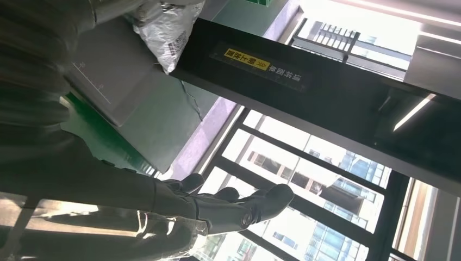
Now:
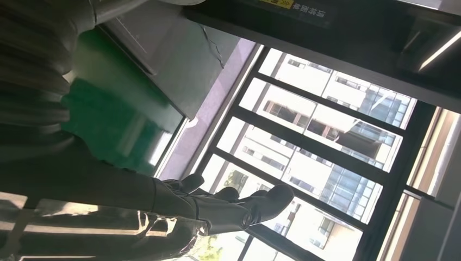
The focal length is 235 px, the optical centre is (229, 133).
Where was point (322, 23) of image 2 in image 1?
[298, 86]
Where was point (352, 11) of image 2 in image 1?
[327, 77]
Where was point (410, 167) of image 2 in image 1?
[394, 228]
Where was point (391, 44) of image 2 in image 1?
[368, 113]
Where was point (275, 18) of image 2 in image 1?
[251, 78]
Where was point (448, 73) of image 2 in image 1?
[428, 146]
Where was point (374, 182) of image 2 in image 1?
[358, 243]
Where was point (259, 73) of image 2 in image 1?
[243, 125]
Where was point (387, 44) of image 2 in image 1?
[364, 112]
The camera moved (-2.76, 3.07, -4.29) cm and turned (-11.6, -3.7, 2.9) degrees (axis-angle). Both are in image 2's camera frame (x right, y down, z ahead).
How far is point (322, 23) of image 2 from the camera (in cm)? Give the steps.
Same point in image 1: (298, 86)
Lens distortion: small
Corrected for the turn = (298, 86) rotated by (11.6, 3.7, -2.9) degrees = (316, 28)
Disparity in x = 316 - 322 = -6 px, too small to triangulate
Estimated depth: about 42.5 cm
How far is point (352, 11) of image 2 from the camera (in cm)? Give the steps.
Same point in image 1: (327, 77)
Lens distortion: small
Corrected for the turn = (327, 77) rotated by (11.6, 3.7, -2.9) degrees = (349, 15)
Disparity in y = 15 - 11 = 4 px, too small to triangulate
Estimated depth: about 41.6 cm
